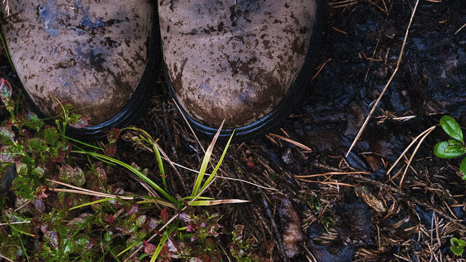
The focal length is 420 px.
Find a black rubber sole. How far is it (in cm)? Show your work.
Position in the image: (132, 103)
Opposite edges: (72, 137), (160, 58)
Span in pixels = sqrt((160 - 72)**2 + (137 - 58)**2) = 118 px
Physical span ~ 8.4 cm
Depth = focal length * physical span / span in pixels = 420 * 8.4 / 118 = 29.9 cm
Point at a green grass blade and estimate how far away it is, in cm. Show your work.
Position in the image: (136, 172)
Opposite edges: (71, 151), (179, 202)
Span in pixels = sqrt((179 - 71)**2 + (202 - 151)**2) = 119 px
Physical span ~ 8.1 cm
Depth = focal length * physical span / span in pixels = 420 * 8.1 / 119 = 28.6 cm
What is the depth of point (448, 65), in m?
0.284
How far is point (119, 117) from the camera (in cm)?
28.9
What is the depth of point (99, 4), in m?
0.281
